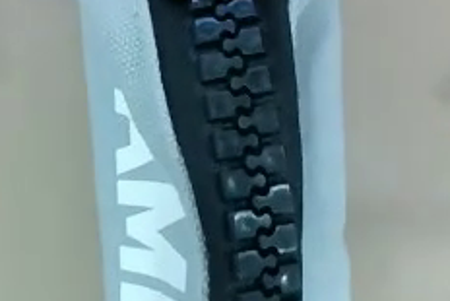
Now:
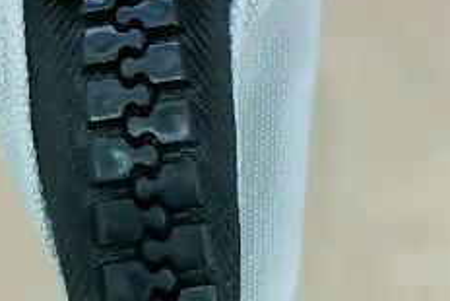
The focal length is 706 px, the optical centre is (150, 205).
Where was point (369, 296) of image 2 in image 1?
out of view
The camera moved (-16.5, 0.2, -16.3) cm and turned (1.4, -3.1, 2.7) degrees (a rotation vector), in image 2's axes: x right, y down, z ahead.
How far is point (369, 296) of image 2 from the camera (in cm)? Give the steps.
In image 1: out of view, so can't triangulate
Estimated depth ≈ 40.9 cm
